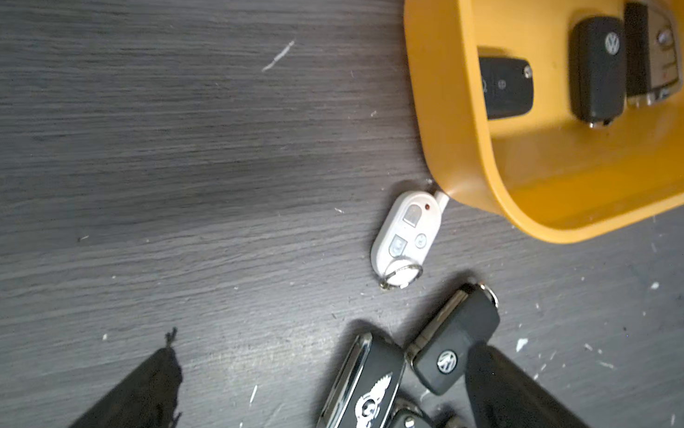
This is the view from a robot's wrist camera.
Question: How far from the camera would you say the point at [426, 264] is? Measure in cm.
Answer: 20.4 centimeters.

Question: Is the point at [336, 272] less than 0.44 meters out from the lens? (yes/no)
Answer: Yes.

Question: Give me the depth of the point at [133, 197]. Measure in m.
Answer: 0.145 meters.

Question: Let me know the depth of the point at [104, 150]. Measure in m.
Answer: 0.139 meters.

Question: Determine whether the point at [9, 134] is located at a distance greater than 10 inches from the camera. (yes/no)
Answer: No.

